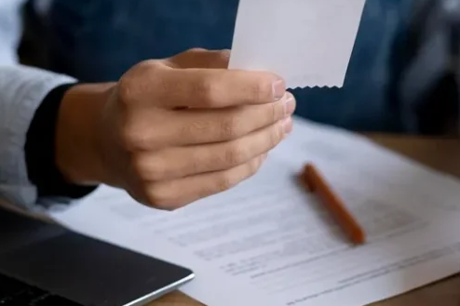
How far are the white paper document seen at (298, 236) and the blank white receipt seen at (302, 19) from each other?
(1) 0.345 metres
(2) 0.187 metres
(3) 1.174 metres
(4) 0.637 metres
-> (2) 0.187 metres
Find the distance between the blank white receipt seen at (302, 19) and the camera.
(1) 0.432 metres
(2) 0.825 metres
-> (2) 0.825 metres
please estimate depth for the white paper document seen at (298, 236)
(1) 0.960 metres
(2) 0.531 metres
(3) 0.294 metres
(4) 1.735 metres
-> (1) 0.960 metres
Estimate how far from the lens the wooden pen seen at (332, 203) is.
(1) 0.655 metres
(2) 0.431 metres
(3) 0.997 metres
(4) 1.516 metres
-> (3) 0.997 metres
